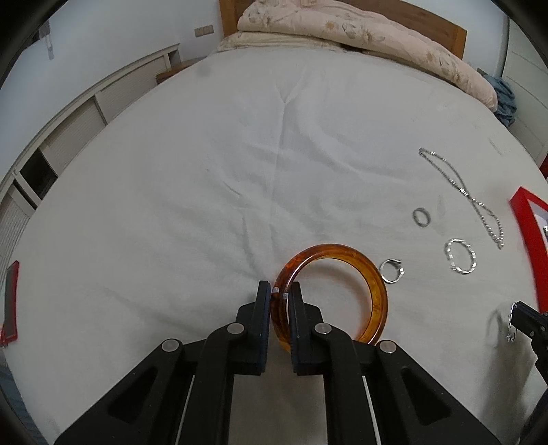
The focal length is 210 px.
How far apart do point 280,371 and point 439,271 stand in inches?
5.93

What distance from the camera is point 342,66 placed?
511 mm

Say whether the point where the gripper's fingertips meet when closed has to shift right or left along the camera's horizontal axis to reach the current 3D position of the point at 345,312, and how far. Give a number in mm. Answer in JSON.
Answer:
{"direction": "right", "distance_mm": 45}

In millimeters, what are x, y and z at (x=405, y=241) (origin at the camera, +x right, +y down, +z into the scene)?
(109, 7, 159)

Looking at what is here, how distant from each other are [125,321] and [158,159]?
8.35 inches

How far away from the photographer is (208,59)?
747 mm

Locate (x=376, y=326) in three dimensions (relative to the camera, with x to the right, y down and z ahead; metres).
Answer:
(0.057, 0.053, 0.104)

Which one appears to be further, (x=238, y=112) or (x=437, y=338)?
(x=238, y=112)

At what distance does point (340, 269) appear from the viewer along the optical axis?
5.86 inches

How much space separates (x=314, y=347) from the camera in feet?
0.230

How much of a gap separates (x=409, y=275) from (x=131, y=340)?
0.228m

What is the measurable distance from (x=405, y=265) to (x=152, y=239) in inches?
8.73

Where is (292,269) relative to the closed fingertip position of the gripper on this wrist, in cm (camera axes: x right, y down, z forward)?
(0.8, -1.4, -1.1)

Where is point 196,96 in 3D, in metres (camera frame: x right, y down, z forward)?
(-0.182, -0.305, 0.374)

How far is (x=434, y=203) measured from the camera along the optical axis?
0.597ft

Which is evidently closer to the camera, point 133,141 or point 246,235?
point 246,235

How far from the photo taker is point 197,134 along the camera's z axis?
26.7 centimetres

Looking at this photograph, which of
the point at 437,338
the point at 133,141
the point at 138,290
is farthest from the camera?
the point at 133,141

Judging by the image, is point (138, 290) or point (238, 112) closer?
point (138, 290)

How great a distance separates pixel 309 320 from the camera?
3.37 inches

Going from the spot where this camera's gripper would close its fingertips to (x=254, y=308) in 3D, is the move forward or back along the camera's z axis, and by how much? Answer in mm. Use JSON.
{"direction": "back", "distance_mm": 37}

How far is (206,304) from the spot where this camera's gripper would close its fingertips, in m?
0.055

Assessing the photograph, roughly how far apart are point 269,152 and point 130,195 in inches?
6.96

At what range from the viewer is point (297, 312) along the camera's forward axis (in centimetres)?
8.9

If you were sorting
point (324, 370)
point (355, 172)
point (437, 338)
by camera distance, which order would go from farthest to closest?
point (355, 172) → point (437, 338) → point (324, 370)

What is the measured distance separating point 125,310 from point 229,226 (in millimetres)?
119

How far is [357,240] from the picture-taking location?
0.163 metres
